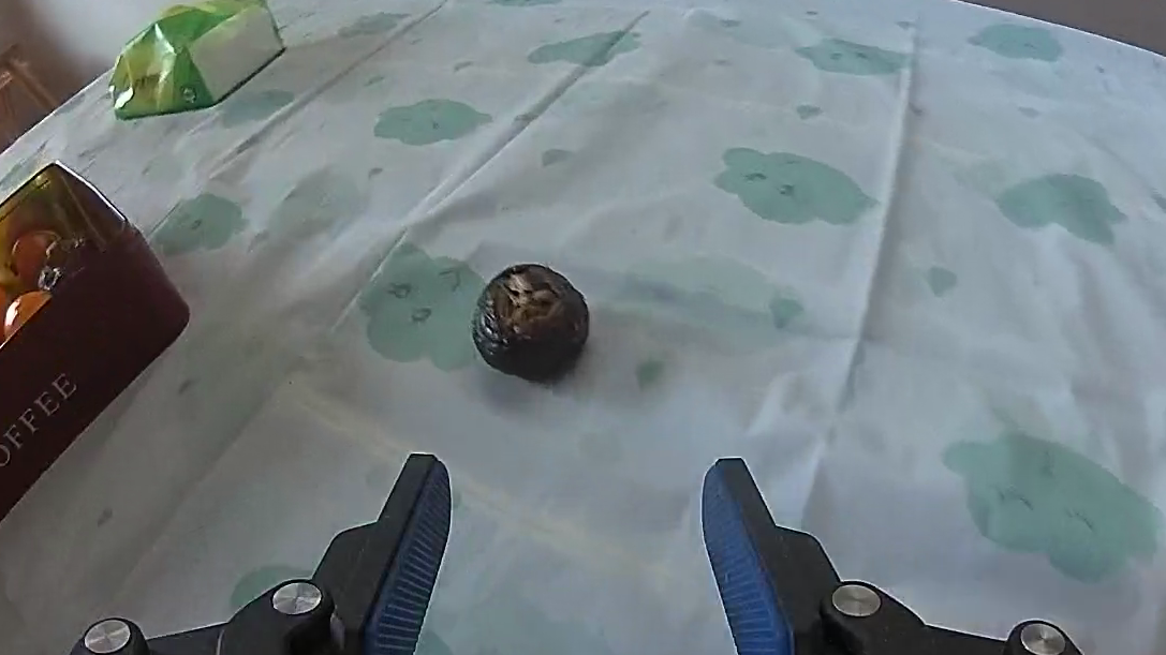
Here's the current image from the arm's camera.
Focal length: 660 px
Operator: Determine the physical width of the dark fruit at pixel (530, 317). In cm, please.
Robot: about 3.5 centimeters
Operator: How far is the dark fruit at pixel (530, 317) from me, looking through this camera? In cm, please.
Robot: about 19.2 centimeters
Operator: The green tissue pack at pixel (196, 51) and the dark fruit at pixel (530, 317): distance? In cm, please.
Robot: about 37.5 centimeters
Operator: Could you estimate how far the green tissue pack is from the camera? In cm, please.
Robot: about 39.5 centimeters
